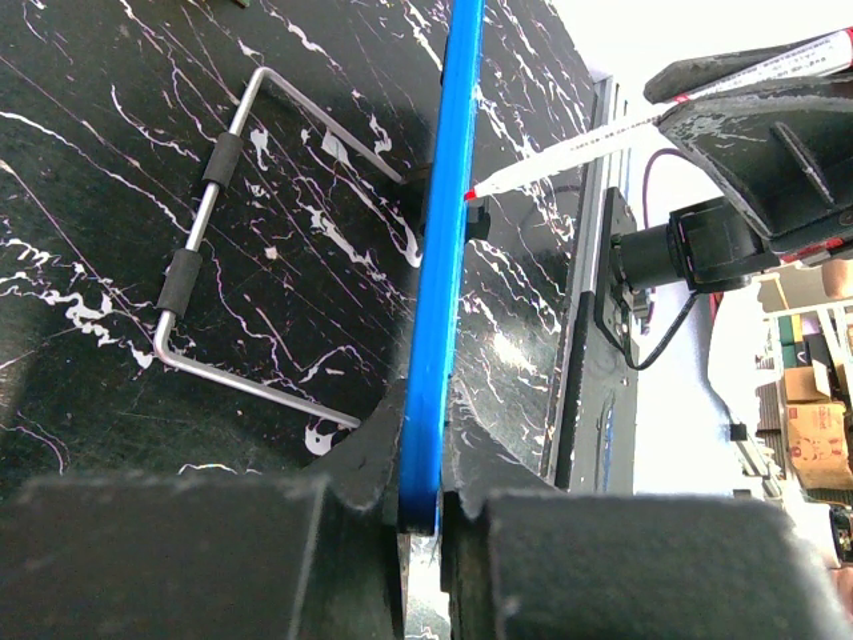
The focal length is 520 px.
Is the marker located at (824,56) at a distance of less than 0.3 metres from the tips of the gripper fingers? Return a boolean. True
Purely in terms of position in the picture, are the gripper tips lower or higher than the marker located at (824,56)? Lower
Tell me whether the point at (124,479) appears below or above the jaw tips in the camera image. Below
